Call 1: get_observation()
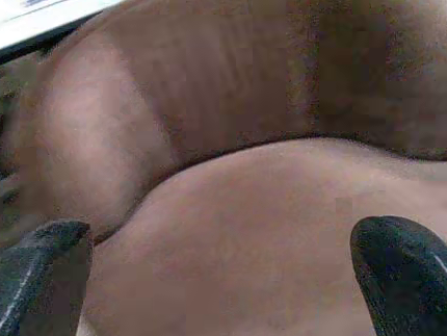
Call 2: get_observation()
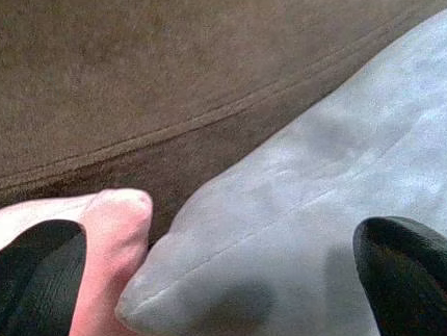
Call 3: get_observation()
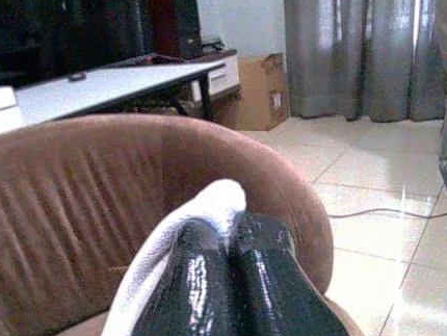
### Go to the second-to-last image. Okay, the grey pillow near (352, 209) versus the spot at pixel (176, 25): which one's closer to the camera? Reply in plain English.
Going with the grey pillow near (352, 209).

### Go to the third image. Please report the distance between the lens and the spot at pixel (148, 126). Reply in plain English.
The spot at pixel (148, 126) sits about 85.7 centimetres away.

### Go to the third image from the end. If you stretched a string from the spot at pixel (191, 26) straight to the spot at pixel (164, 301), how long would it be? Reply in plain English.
56.7 centimetres or so.

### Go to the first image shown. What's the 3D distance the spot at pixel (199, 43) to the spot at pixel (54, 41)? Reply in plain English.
Around 32.5 centimetres, point to point.

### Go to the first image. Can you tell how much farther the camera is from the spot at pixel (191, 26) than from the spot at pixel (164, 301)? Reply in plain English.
27.1 centimetres behind.

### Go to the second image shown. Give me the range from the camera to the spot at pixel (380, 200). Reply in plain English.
The depth is 14.8 centimetres.

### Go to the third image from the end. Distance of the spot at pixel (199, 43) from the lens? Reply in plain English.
Estimated at 90.2 centimetres.

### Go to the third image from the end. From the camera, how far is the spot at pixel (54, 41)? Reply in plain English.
Close to 93.3 centimetres.

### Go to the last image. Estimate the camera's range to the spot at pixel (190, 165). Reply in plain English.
It's about 80.9 centimetres away.

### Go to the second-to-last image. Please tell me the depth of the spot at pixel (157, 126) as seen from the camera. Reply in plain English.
That's 19.2 centimetres.

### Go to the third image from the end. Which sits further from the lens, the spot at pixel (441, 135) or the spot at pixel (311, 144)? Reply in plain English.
The farther one is the spot at pixel (311, 144).

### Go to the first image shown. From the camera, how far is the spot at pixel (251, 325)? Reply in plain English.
Close to 57.8 centimetres.

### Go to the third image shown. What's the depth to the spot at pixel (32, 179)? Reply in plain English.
75.3 centimetres or so.

